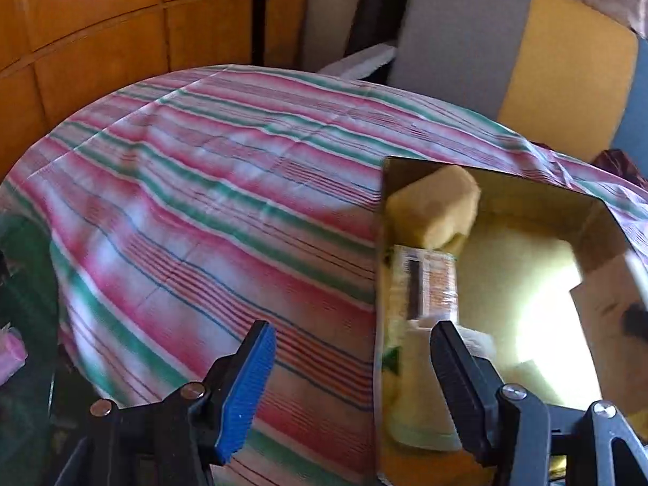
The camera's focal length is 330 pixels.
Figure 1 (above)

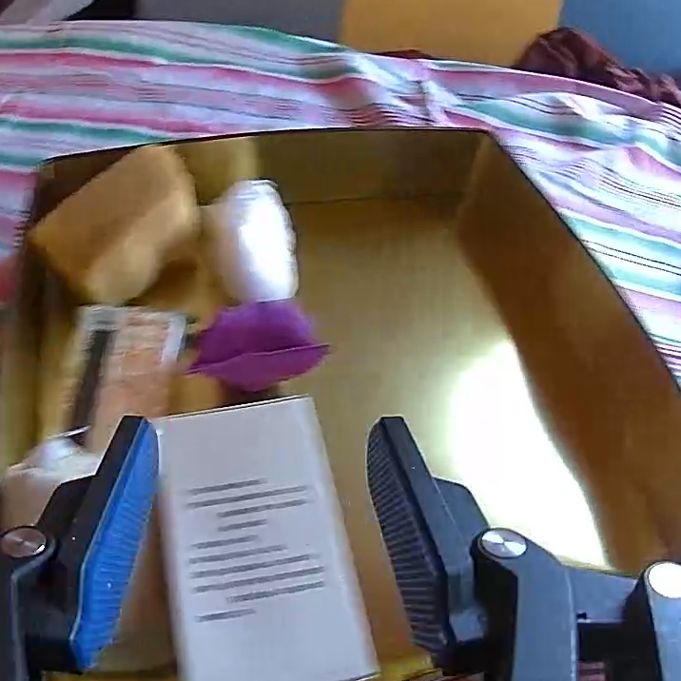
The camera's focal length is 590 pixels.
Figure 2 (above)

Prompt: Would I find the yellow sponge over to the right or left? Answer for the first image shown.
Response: Right.

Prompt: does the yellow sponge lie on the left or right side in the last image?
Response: Left.

